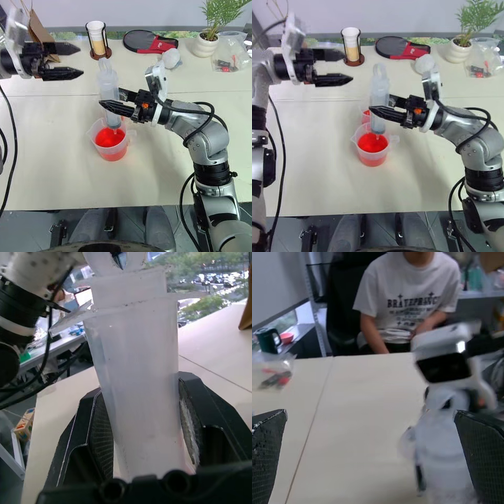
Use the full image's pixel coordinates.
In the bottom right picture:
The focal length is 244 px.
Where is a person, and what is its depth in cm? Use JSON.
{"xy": [409, 302], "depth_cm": 114.3}
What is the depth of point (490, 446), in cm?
7.6
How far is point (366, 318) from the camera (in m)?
1.179
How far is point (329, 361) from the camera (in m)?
0.764
